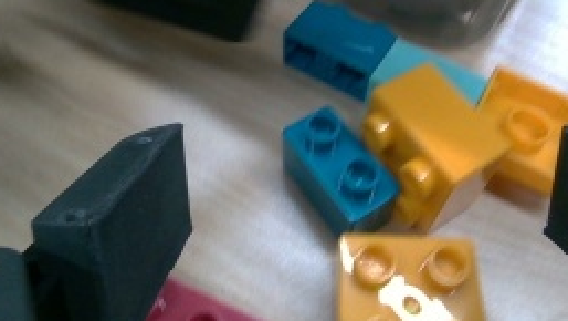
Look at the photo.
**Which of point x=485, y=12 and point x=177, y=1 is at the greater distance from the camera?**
Point x=485, y=12

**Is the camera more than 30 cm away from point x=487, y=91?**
No

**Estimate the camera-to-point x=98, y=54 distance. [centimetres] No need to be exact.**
17 cm

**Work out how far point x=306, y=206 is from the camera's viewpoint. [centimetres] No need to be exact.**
14 cm

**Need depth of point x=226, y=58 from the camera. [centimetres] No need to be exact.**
16 cm

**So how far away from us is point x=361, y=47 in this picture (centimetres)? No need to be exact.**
15 cm

